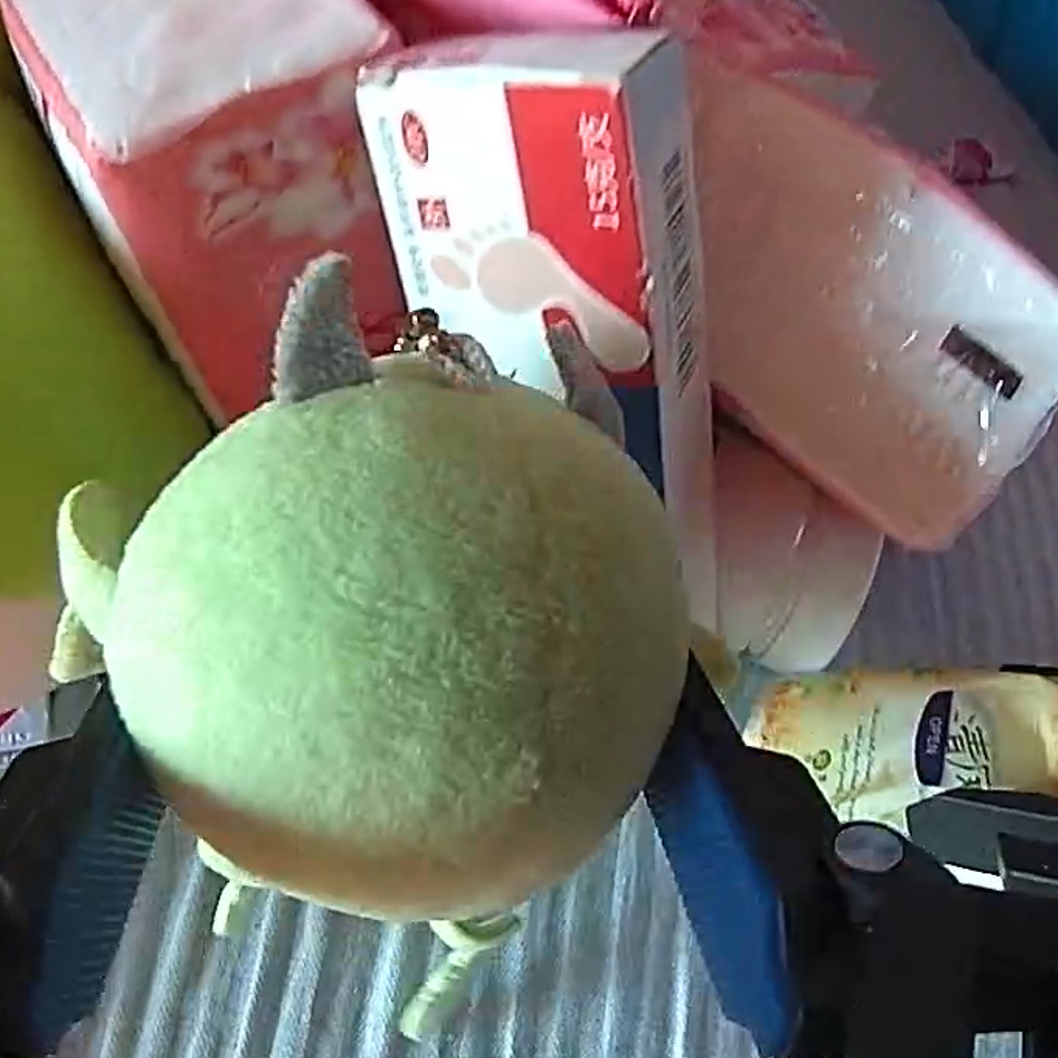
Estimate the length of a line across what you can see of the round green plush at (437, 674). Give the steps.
Physical size ~ 5.6 cm
Opposite edges: (194, 456), (612, 831)
Size in pixels = sqrt((612 - 194)**2 + (831 - 456)**2) = 562 px
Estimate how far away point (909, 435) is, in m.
0.139
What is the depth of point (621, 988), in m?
0.158
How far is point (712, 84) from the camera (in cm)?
15.4
